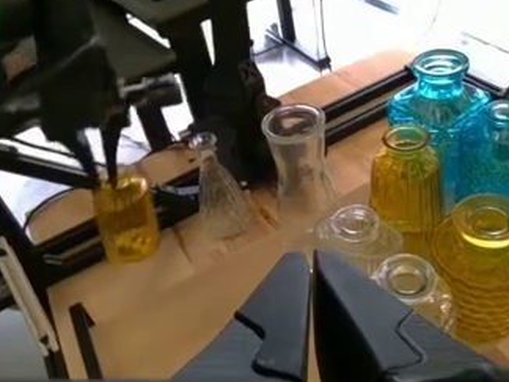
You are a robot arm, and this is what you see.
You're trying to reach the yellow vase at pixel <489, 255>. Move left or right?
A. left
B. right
B
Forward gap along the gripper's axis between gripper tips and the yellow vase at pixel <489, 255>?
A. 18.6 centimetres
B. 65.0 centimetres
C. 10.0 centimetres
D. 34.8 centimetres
A
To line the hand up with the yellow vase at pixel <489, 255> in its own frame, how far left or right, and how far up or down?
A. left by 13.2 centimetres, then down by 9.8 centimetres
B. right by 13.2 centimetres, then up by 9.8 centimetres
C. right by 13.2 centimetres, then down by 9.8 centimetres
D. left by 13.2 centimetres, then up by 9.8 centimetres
C
